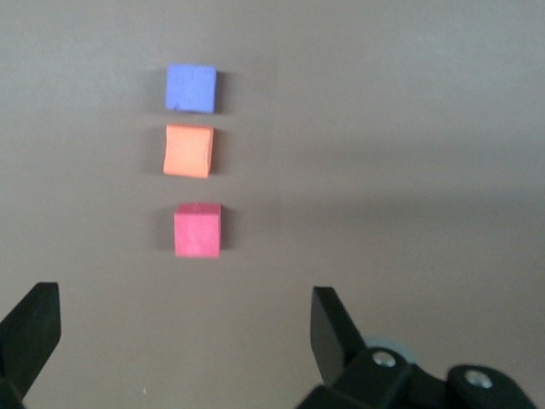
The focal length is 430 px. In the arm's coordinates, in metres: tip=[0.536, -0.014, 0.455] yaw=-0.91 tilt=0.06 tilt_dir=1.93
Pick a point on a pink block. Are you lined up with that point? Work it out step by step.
Pink block: at (199, 221)
Where the gripper would land: (224, 169)
Gap right in the image ≈ -0.034 m
Gap up in the image ≈ -0.061 m
Image right, in the arm's axes = (cos(yaw), sin(yaw)) = (cos(-0.91), sin(-0.91)) = (0.614, -0.790)
Image up, in the arm's axes = (-sin(yaw), cos(yaw)) = (0.790, 0.614)
Move = gap right × image right + gap up × image up = -0.034 × (0.614, -0.790) + (-0.061) × (0.790, 0.614) = (-0.069, -0.011) m
Goal = tip + move = (0.536, -0.014) + (-0.069, -0.011) = (0.467, -0.025) m
Distance to move = √((-0.069)² + (-0.011)²) = 0.070 m
Lined up (within 0.02 m)? 0.070 ≥ 0.02, so no
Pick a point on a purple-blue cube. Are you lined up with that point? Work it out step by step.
Purple-blue cube: at (191, 86)
Where the gripper would land: (224, 169)
Gap right in the image ≈ -0.039 m
Gap up in the image ≈ 0.116 m
Image right, in the arm's axes = (cos(yaw), sin(yaw)) = (cos(-0.91), sin(-0.91)) = (0.614, -0.790)
Image up, in the arm's axes = (-sin(yaw), cos(yaw)) = (0.790, 0.614)
Move = gap right × image right + gap up × image up = -0.039 × (0.614, -0.790) + 0.116 × (0.790, 0.614) = (0.068, 0.102) m
Goal = tip + move = (0.536, -0.014) + (0.068, 0.102) = (0.604, 0.088) m
Distance to move = √(0.068² + 0.102²) = 0.123 m
Lined up (within 0.02 m)? 0.123 ≥ 0.02, so no
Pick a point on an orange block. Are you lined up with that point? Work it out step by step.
Orange block: at (189, 143)
Where the gripper would land: (224, 169)
Gap right in the image ≈ -0.043 m
Gap up in the image ≈ 0.042 m
Image right, in the arm's axes = (cos(yaw), sin(yaw)) = (cos(-0.91), sin(-0.91)) = (0.614, -0.790)
Image up, in the arm's axes = (-sin(yaw), cos(yaw)) = (0.790, 0.614)
Move = gap right × image right + gap up × image up = -0.043 × (0.614, -0.790) + 0.042 × (0.790, 0.614) = (0.007, 0.060) m
Goal = tip + move = (0.536, -0.014) + (0.007, 0.060) = (0.543, 0.046) m
Distance to move = √(0.007² + 0.060²) = 0.060 m
Lined up (within 0.02 m)? 0.060 ≥ 0.02, so no
